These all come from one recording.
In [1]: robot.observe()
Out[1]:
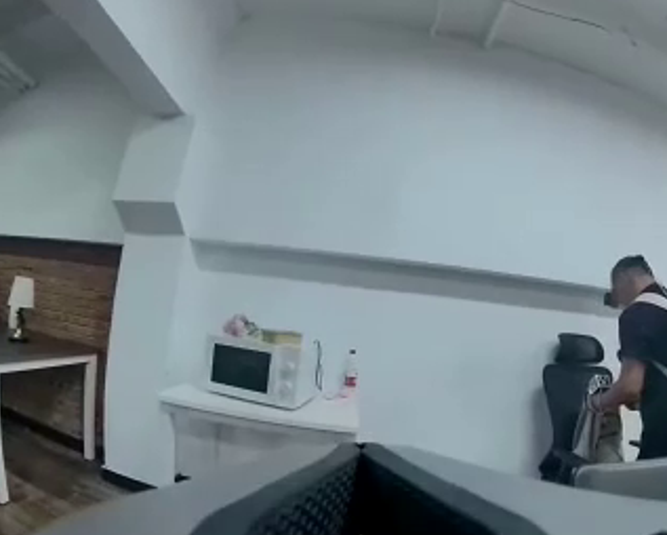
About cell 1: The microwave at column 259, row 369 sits one hundred twenty-one centimetres from the camera.
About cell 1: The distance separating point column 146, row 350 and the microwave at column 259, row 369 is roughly eighty-one centimetres.
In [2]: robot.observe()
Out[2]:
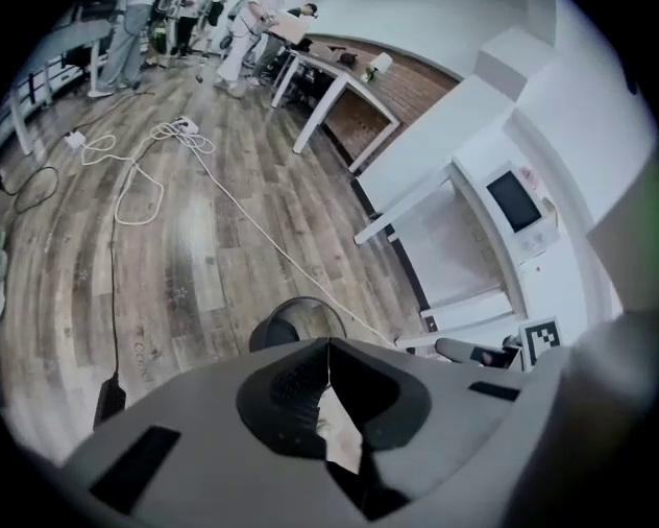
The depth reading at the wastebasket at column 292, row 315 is sixty-two centimetres.
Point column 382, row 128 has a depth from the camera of one hundred thirty-one centimetres.
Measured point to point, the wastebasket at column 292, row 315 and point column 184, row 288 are forty-two centimetres apart.
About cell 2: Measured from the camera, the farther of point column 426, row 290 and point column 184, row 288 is point column 426, row 290.
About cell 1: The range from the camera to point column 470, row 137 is one hundred seventy centimetres.
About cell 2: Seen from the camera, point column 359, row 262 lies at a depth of one hundred three centimetres.
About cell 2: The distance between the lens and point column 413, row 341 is eighty-two centimetres.
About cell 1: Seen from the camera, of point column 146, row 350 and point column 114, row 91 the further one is point column 114, row 91.
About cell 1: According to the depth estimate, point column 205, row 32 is one hundred sixty-one centimetres from the camera.
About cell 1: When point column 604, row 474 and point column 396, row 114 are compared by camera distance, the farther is point column 396, row 114.
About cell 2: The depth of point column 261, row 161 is eighty-nine centimetres.
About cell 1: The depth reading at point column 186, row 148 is one hundred sixty centimetres.
